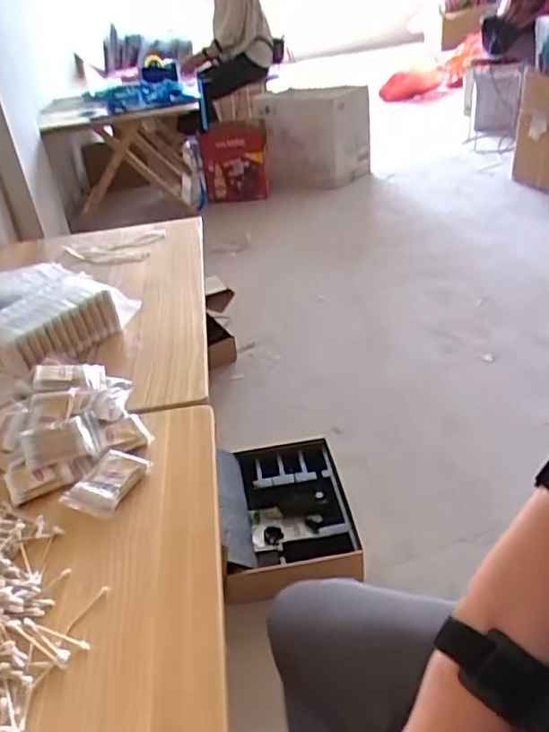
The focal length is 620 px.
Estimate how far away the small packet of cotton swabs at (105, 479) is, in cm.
71.8
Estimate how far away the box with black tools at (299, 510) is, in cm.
130.0
